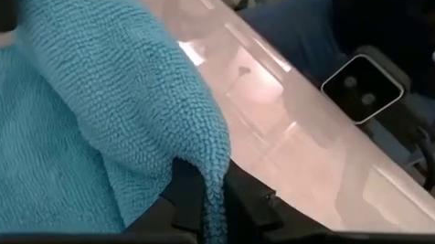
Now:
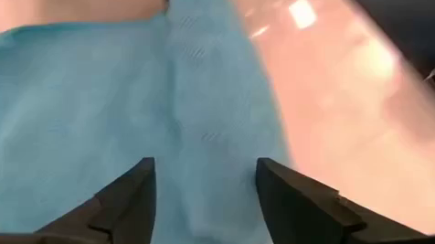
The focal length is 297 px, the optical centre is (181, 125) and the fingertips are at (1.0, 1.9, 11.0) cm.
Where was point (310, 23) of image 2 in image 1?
[200, 62]
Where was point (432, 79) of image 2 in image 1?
[323, 88]
